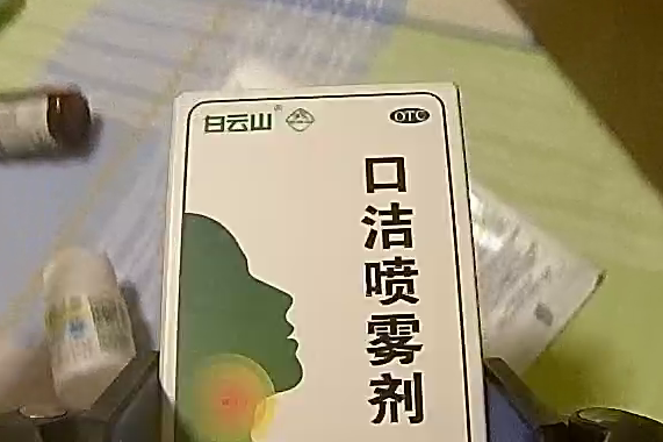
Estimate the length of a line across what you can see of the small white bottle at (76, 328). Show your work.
Actual size ≈ 3.0 cm
Opposite edges: (43, 334), (137, 318)
Apparent size = √((137 − 43)² + (334 − 318)²) = 95 px
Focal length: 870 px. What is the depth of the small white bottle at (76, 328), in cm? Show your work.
Depth = focal length × actual size ÷ apparent size = 870 × 3.0 ÷ 95 = 27.5 cm
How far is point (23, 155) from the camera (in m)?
0.340
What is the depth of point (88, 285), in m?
0.264
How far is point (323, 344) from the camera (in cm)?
12.9
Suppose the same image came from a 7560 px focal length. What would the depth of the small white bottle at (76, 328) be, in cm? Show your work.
Depth = focal length × actual size ÷ apparent size = 7560 × 3.0 ÷ 95 = 238.7 cm
